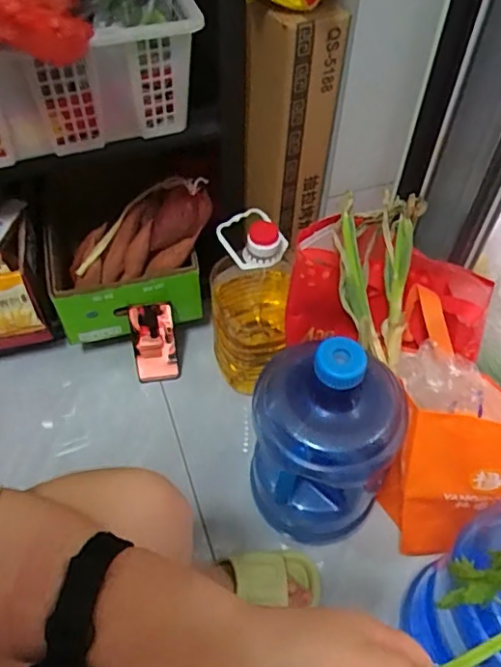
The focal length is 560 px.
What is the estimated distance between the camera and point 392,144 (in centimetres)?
86.6

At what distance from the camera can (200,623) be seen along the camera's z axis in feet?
1.063

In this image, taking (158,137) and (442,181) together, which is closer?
(158,137)

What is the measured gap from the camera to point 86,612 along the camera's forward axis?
1.098 ft

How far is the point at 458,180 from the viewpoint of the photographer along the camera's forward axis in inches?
35.75

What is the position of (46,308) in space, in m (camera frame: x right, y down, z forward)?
(-0.375, -0.048, 1.039)

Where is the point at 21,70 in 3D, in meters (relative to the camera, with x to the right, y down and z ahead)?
(-0.268, -0.308, 0.641)

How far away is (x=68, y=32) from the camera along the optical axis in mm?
478

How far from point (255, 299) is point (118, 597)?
71.8 centimetres

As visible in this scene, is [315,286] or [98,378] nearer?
[315,286]

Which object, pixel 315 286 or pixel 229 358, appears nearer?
pixel 315 286

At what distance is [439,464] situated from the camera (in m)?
0.749

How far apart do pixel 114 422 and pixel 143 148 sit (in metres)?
0.534

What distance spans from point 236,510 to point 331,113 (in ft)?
2.077

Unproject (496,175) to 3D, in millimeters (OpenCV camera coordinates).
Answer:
(358, -231, 803)

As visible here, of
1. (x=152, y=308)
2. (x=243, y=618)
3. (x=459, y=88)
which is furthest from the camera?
(x=152, y=308)

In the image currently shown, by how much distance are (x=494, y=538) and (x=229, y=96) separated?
688 mm

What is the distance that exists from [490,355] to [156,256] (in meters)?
0.665

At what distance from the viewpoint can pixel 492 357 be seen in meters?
1.093

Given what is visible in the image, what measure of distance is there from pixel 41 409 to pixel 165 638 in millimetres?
890

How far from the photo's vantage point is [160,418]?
107.0cm

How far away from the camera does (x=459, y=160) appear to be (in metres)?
0.879

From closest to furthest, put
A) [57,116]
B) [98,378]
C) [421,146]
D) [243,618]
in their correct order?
1. [243,618]
2. [57,116]
3. [421,146]
4. [98,378]
